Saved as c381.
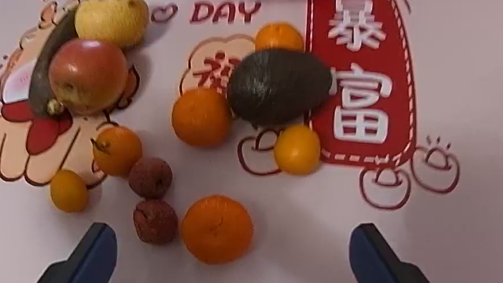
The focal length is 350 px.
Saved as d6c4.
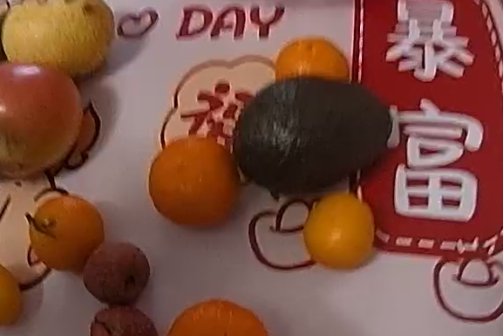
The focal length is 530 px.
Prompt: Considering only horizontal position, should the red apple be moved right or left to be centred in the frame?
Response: right

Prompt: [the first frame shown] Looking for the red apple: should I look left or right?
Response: left

